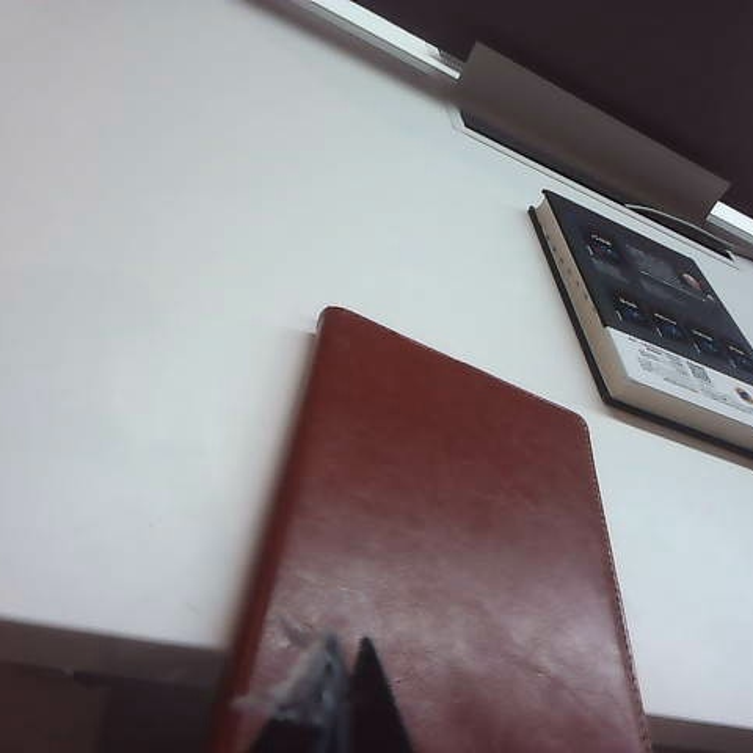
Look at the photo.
Query: Is the red book positioned to the left or right of the gripper in this frame?
Result: Right.
Query: how far away is the red book from the camera in this shot
Result: 256 millimeters.
